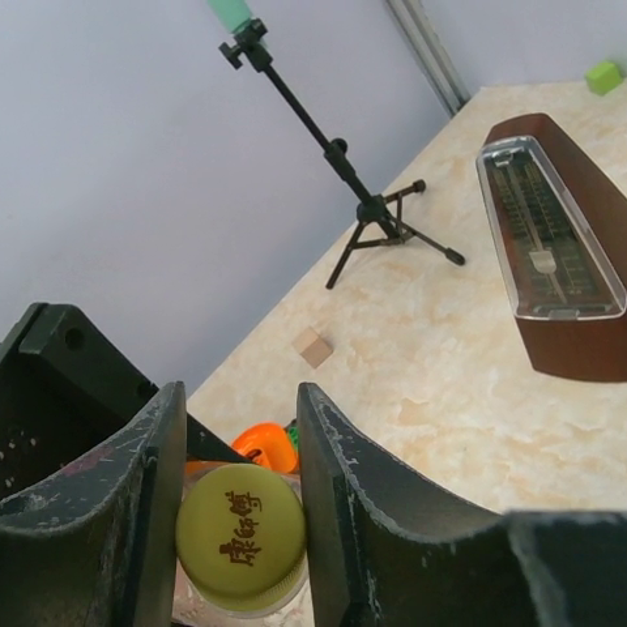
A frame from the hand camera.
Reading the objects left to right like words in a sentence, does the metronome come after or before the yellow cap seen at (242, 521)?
after
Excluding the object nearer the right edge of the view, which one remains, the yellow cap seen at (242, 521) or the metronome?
the yellow cap
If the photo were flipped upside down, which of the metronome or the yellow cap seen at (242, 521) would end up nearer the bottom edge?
the metronome
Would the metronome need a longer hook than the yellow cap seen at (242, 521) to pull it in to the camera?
yes
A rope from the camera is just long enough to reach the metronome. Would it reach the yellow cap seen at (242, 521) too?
yes
